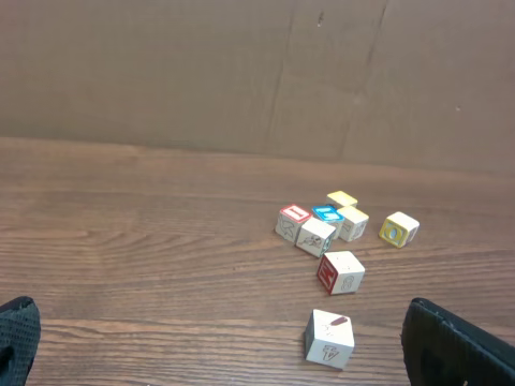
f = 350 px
In the camera picture, the jaws need to travel toward the block at pixel (329, 342) by going down.
Counting only the direction the gripper points, the block at pixel (329, 342) is ahead of the jaw tips by 4.6 inches.
With the gripper as reference, the block at pixel (329, 342) sits to the right.
